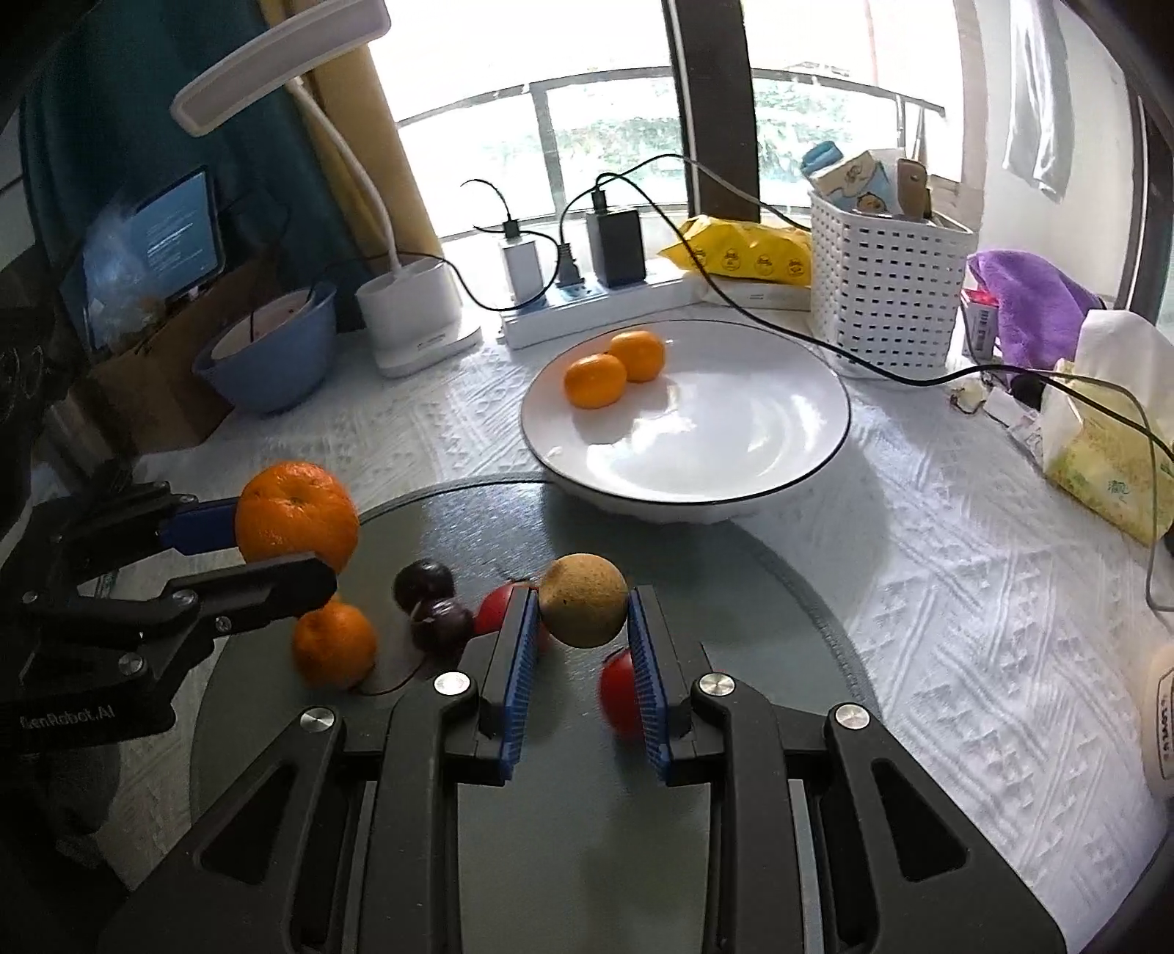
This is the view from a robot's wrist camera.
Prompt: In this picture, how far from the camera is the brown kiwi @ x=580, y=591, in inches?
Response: 4.4in

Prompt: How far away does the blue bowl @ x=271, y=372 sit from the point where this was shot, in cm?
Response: 31.5cm

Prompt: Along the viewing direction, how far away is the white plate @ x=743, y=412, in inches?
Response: 9.7in

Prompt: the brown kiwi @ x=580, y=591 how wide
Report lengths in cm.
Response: 2.3cm

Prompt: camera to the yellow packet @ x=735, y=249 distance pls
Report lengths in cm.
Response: 33.0cm

